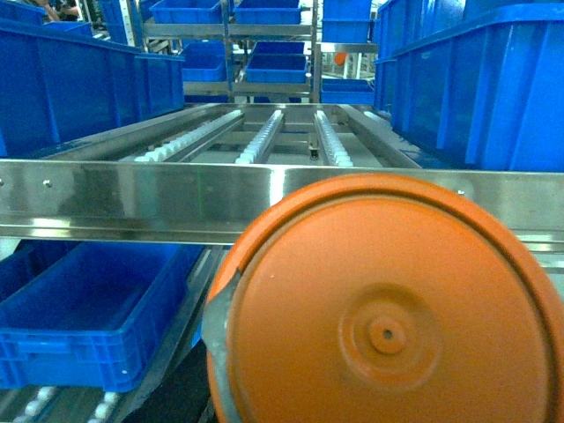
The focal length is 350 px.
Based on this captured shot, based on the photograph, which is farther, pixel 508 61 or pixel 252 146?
pixel 252 146

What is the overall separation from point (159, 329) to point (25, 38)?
2.222 ft

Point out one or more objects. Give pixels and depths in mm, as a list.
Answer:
- orange cap (388, 307): 76 mm

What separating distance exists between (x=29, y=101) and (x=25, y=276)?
80.2 cm

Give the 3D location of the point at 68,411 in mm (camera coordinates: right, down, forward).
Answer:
(-464, 401, 740)

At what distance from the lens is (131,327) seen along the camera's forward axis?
28.88 inches

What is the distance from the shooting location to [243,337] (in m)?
0.077

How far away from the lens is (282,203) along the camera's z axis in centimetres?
7.7

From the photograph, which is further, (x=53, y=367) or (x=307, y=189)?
(x=53, y=367)

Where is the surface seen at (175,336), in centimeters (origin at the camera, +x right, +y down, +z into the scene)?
(-30.0, 30.7, 93.1)

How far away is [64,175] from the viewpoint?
39.9 centimetres

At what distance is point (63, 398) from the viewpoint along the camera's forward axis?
764mm

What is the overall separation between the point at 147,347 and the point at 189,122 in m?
0.580

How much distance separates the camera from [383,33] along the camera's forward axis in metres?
1.091

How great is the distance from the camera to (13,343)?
2.353 ft

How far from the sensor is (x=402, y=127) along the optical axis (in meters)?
0.691

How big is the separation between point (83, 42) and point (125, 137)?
0.162 meters

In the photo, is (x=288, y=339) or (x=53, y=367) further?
(x=53, y=367)
